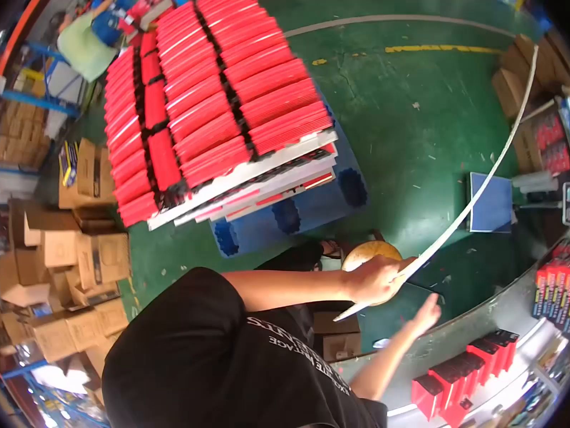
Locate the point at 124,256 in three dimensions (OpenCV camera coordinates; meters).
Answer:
(-1.623, 0.431, 1.756)

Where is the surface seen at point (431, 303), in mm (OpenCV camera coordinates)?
(417, 252, 478)

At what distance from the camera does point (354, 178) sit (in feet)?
4.062

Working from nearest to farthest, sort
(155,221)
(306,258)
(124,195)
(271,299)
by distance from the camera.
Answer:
(271,299)
(124,195)
(155,221)
(306,258)

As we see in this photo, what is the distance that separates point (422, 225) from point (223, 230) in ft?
4.718

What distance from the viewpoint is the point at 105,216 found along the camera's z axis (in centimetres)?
164.0

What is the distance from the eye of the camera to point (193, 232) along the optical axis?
64.43 inches

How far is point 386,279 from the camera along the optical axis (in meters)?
0.328

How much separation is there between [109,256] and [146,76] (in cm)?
178.2

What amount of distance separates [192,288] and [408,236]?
1545 millimetres

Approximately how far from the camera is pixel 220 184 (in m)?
0.625

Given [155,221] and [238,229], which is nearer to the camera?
[155,221]

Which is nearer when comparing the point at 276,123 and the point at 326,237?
the point at 276,123

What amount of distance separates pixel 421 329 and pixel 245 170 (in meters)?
0.669

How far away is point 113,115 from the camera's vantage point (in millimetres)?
552

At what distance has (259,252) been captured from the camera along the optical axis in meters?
1.334

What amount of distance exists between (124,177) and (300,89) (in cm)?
56.7

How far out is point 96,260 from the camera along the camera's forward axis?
53.30 inches

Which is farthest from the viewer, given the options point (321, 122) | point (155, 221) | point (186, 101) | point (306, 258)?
point (306, 258)

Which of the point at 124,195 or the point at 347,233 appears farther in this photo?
the point at 347,233

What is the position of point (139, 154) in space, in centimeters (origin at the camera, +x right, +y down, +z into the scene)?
(-42.6, -17.5, 52.3)

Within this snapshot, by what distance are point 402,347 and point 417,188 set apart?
122.5 centimetres

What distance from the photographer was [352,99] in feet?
4.388
